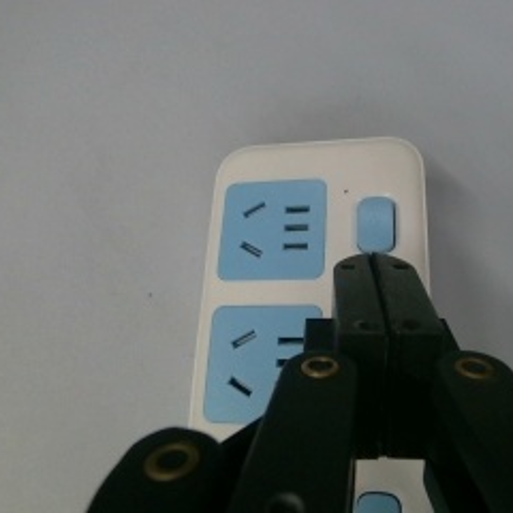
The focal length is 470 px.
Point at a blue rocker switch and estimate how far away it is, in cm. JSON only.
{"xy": [377, 223], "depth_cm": 14.2}
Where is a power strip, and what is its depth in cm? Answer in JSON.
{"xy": [319, 161], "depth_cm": 15.4}
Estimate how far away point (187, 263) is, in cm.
18.2
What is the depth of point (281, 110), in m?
0.197
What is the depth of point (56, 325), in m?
0.184
